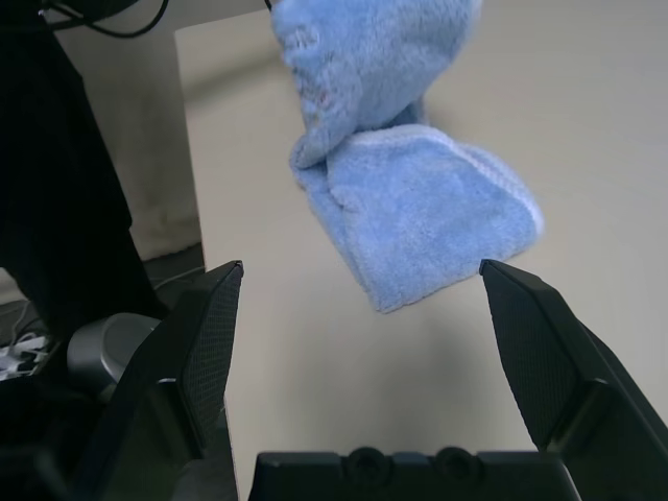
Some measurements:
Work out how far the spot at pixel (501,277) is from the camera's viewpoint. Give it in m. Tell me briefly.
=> 0.116 m, roughly.
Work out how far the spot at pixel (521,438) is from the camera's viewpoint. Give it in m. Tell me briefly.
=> 0.183 m, roughly.
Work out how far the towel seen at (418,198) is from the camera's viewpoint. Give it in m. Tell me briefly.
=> 0.265 m, roughly.
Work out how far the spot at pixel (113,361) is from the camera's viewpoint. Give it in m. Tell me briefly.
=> 0.381 m, roughly.
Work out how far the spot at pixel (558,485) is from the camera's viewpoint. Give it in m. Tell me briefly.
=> 0.061 m, roughly.
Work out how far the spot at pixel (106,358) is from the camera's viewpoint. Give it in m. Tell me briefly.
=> 0.377 m, roughly.
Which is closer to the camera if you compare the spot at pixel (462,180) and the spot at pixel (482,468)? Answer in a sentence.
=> The nearer one is the spot at pixel (482,468).
